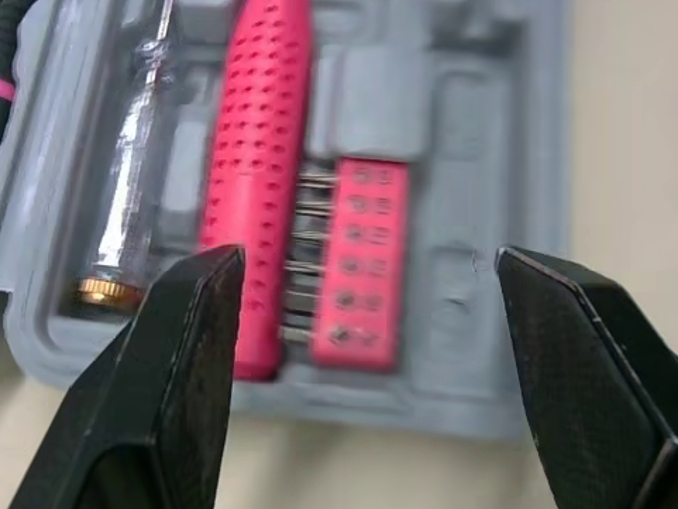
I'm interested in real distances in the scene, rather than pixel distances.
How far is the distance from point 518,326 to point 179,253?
0.259 ft

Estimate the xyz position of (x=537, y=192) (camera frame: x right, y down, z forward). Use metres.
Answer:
(0.042, -0.013, 0.117)

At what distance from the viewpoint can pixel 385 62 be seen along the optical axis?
0.128 metres

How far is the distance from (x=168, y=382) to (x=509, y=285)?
7.8 cm

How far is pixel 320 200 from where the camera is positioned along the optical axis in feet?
0.423

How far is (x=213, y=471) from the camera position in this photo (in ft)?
0.258

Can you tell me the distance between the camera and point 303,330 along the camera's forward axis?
0.124 meters

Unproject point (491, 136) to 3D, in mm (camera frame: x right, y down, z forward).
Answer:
(38, -30, 138)

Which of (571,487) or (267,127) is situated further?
(267,127)

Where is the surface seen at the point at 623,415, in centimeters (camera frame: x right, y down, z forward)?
(3.2, 1.8, 6.1)

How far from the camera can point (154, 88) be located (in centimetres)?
13.7

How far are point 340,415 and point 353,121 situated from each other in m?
0.064

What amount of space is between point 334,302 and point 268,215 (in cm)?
2.4

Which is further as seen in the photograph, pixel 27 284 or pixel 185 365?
pixel 27 284

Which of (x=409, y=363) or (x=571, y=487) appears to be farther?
(x=409, y=363)

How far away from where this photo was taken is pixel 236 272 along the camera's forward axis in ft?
0.338

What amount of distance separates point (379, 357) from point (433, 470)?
0.039 m

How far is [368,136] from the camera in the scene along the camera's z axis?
12.3 centimetres

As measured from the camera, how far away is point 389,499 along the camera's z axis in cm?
13.4

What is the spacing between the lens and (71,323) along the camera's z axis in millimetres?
115

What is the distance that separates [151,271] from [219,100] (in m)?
0.045
